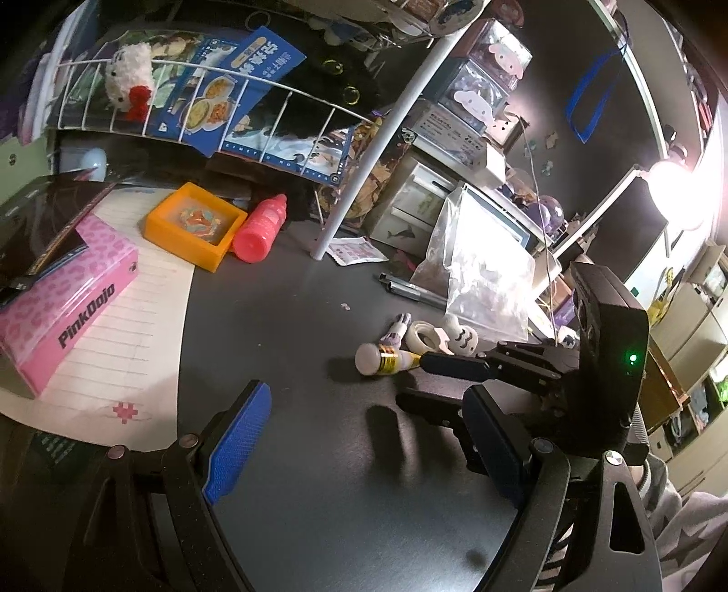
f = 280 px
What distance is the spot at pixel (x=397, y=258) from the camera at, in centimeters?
Estimated at 37.3 cm.
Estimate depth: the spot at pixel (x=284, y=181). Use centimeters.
Close to 30.5 cm.
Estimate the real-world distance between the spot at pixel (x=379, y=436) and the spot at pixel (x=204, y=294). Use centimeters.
Straight line: 15.3 cm.
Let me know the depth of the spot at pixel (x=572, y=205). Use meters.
That's 0.580 m.
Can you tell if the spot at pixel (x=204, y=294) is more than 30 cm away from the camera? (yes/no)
no
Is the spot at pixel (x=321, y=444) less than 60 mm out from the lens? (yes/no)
no
